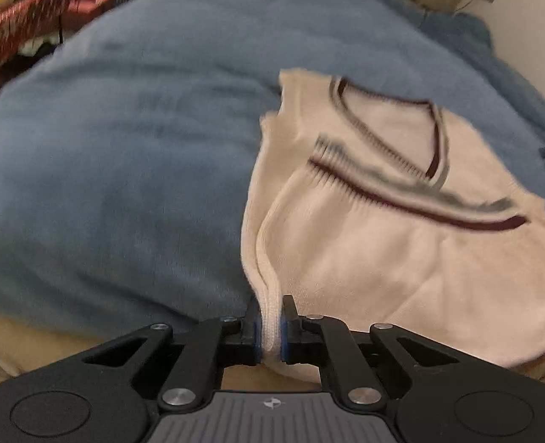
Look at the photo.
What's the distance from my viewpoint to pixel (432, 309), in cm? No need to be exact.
The distance between the lens and pixel (432, 309) is 19 centimetres.
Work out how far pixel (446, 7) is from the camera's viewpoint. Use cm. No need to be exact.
Pixel (446, 7) lies at roughly 148 centimetres from the camera.
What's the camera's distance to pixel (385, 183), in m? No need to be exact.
From the lens, pixel (385, 183) is about 0.28 metres away.
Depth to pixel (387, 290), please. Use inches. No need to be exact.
Relative to the camera, pixel (387, 290) sits at a depth of 8 inches.
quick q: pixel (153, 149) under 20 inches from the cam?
Yes.
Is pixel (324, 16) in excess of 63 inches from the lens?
No.
